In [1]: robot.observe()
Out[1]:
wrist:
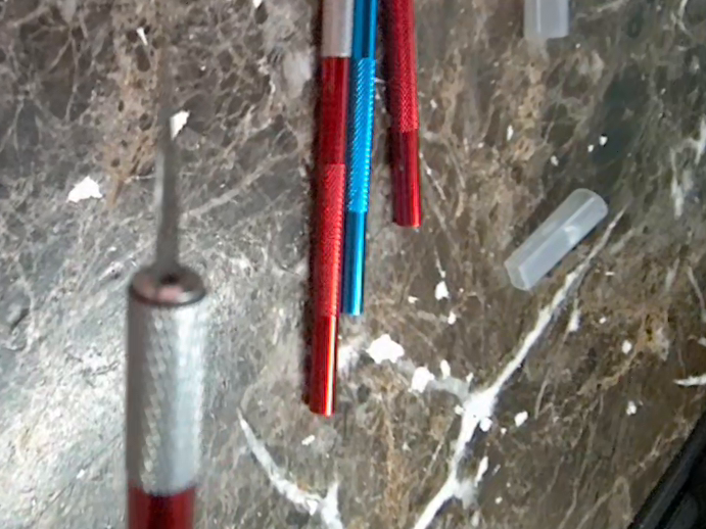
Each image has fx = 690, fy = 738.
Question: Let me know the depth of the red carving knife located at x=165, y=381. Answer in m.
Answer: About 0.069 m

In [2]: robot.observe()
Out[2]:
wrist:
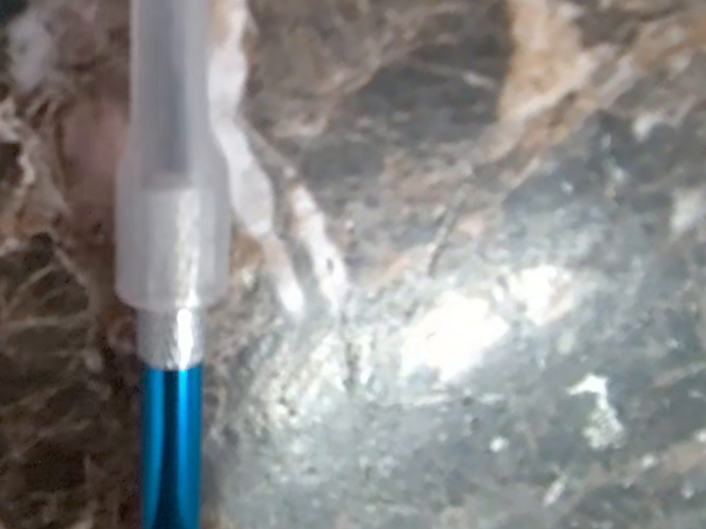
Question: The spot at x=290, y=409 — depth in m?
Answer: About 0.096 m

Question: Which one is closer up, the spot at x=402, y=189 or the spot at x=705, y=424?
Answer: The spot at x=402, y=189

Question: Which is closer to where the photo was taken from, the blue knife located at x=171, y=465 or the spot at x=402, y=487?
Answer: The blue knife located at x=171, y=465

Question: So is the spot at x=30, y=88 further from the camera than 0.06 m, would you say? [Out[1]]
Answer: Yes

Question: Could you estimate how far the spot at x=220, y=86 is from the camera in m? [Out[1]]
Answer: About 0.172 m

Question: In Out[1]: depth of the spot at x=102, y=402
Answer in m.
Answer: About 0.162 m

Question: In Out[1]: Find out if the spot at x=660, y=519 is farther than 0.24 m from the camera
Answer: Yes

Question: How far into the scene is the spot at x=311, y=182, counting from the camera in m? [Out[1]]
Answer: About 0.199 m

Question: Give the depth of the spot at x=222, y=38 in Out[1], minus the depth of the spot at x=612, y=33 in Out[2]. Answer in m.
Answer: 0.076 m

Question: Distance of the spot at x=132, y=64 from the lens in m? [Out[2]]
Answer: About 0.071 m

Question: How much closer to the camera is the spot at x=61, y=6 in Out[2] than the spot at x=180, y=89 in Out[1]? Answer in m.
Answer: 0.096 m

